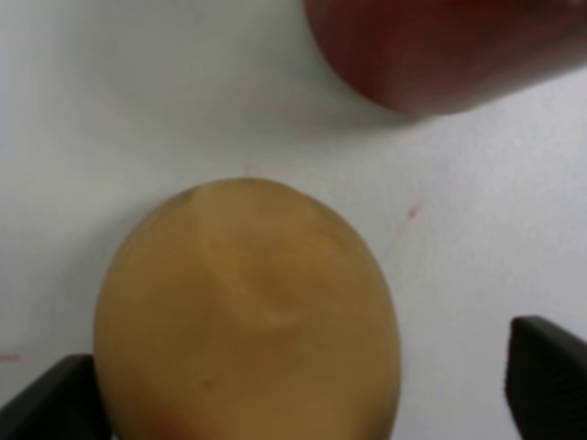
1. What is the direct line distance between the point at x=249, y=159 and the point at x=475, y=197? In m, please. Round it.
About 0.06 m apart.
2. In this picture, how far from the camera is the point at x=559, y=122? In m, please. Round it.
Close to 0.15 m.
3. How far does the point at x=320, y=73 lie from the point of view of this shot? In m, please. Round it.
It's 0.14 m away.
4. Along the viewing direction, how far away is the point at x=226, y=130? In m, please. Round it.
Maybe 0.14 m.
